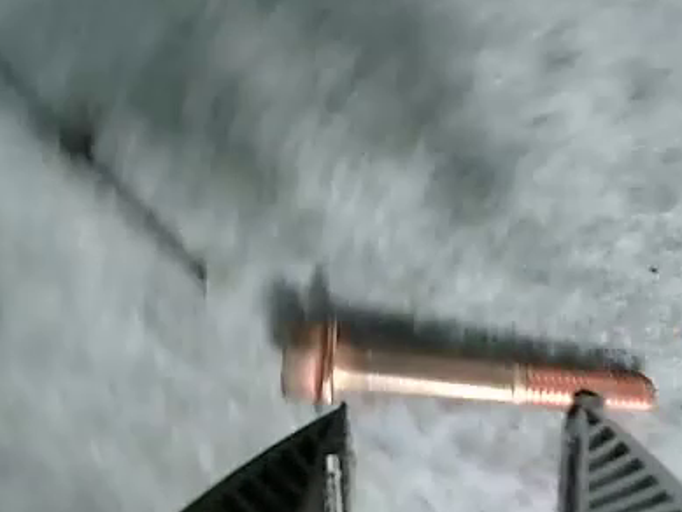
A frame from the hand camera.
How far off is the point at column 414, row 16 from whoever took this picture, in cm? A rough figure will do. Digits only. 15
Estimate how far from the lens the point at column 393, row 37 is. Answer in cm. A rough figure will do. Digits only. 15
How far does the point at column 625, row 188 lie from the point of view of this shot, in cm? A rough figure will do. Digits only. 15
What is the distance between the camera and the point at column 104, row 4, in cm? A rough figure will do. Digits only. 15
I'd like the distance from the camera to the point at column 616, row 107. Answer in cm. A rough figure will do. Digits only. 15
